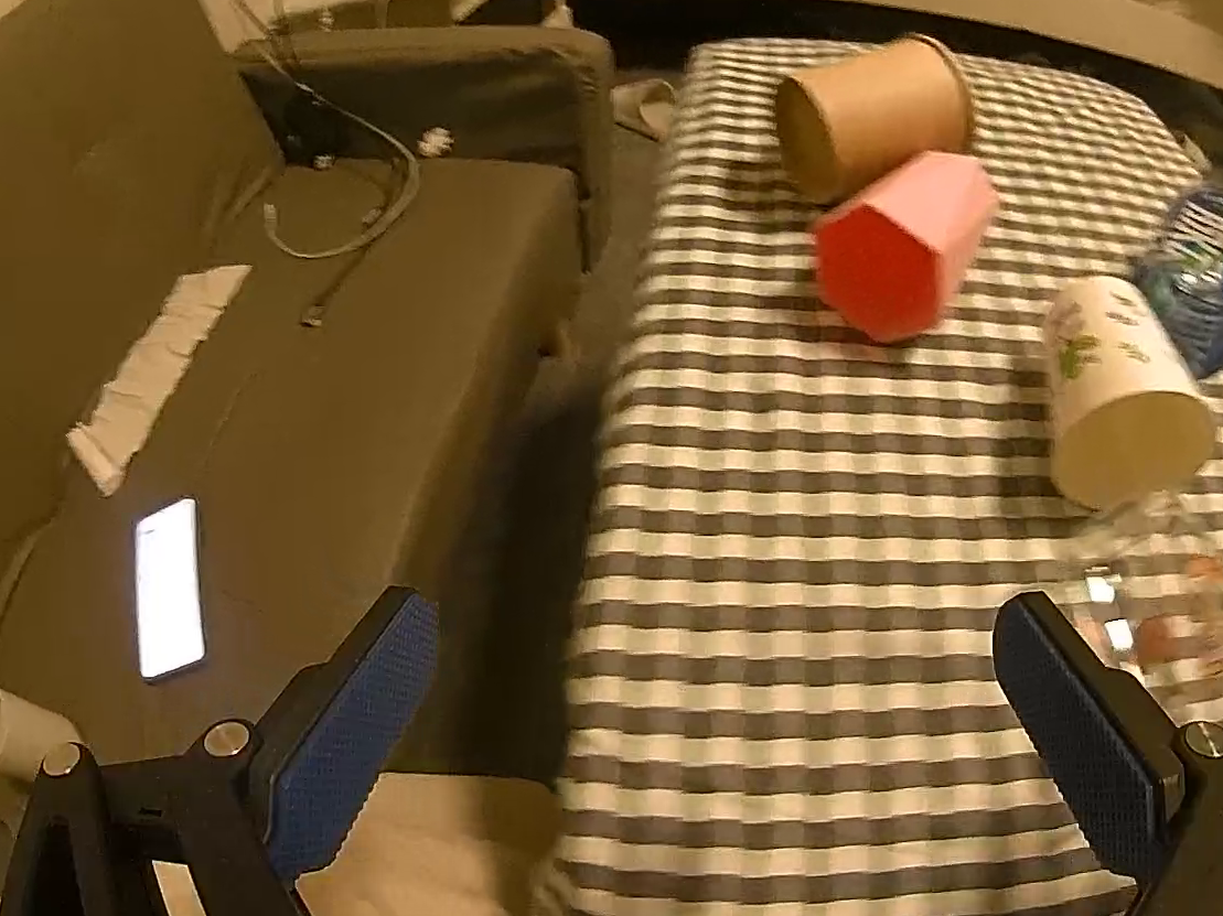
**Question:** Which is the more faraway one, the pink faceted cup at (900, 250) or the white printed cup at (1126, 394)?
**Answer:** The pink faceted cup sits farther back.

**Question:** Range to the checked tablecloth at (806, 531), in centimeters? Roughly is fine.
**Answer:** 25 centimeters, roughly.

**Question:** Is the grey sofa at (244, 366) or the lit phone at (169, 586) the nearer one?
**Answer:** It's the lit phone.

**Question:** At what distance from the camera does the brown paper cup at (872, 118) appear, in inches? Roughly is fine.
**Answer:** Around 12 inches.

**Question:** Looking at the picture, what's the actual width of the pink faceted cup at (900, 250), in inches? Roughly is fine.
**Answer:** That'd be about 2 inches.

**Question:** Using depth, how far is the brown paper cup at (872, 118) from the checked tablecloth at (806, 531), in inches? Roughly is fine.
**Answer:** About 8 inches.

